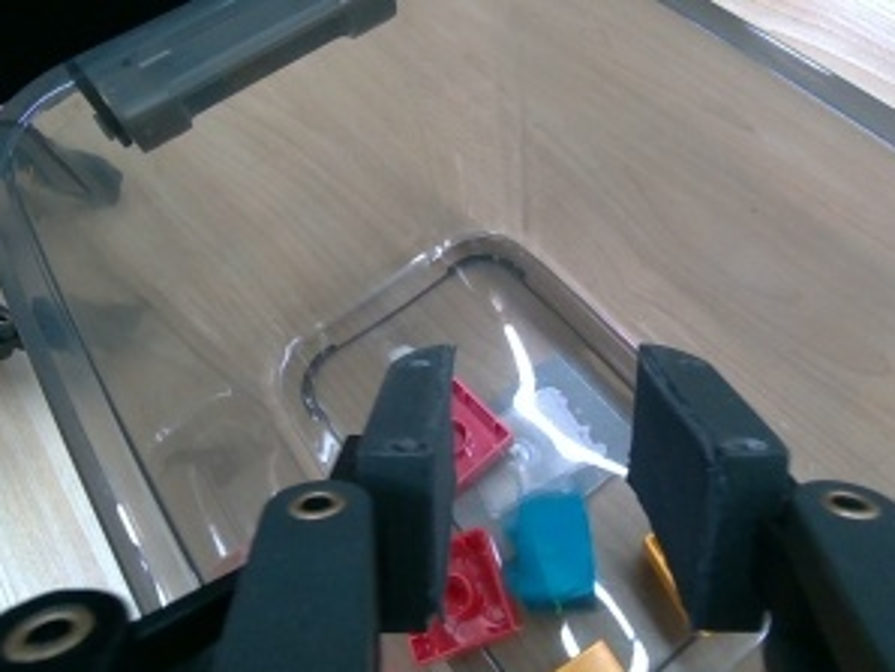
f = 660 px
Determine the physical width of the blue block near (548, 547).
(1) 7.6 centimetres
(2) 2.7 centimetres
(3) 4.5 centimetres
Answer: 2
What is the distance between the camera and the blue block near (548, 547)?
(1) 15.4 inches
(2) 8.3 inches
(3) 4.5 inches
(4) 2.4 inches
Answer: 2
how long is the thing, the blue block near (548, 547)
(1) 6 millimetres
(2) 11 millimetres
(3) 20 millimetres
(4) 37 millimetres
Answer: 4
